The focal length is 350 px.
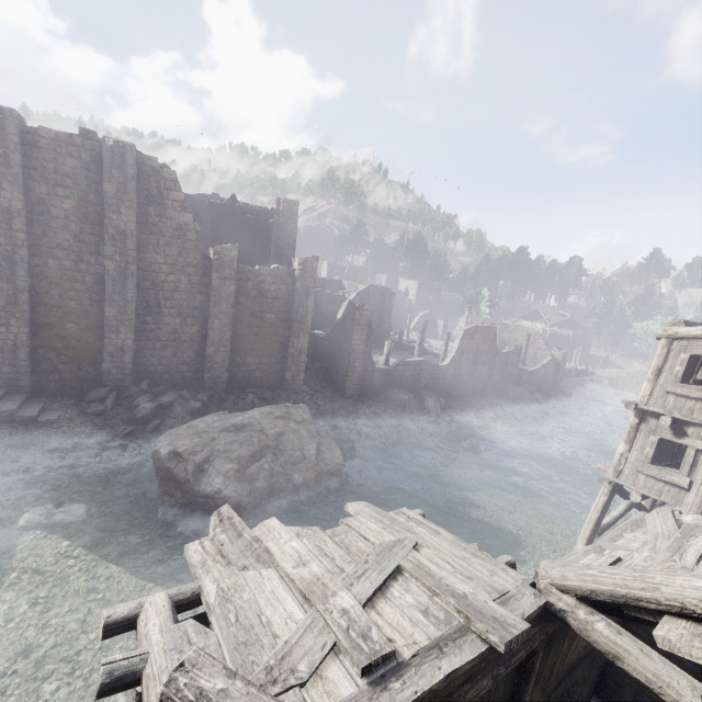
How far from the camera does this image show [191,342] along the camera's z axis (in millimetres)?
20625

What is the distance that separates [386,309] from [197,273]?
2268cm

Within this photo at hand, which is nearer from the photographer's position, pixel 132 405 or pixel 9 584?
pixel 9 584

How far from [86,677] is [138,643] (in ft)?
22.2

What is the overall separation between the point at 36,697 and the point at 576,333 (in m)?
79.7

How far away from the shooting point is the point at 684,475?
10945 millimetres

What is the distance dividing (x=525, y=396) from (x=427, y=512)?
26027 millimetres

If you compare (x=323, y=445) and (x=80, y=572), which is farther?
(x=323, y=445)

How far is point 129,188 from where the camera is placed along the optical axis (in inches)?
678

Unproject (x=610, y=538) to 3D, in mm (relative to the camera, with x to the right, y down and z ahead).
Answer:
(4813, 3470, 6512)

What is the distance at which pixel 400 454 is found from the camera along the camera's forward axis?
21.9 meters

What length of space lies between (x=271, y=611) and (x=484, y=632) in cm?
247

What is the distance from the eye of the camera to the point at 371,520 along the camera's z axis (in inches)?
258

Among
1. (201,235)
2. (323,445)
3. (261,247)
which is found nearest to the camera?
(323,445)

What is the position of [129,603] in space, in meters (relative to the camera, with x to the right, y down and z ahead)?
(-2.69, 3.08, 4.28)

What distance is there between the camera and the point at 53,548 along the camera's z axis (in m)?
11.0

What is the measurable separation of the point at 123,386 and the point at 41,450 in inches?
192

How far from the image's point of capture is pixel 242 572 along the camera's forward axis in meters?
4.89

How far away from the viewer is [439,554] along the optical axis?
5512mm

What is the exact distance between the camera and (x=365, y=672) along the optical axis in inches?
135

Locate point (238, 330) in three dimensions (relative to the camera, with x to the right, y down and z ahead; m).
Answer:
(-6.94, -1.25, 21.66)

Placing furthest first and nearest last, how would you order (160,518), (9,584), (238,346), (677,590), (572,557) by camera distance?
(238,346)
(160,518)
(9,584)
(572,557)
(677,590)

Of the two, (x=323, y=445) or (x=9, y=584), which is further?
(x=323, y=445)
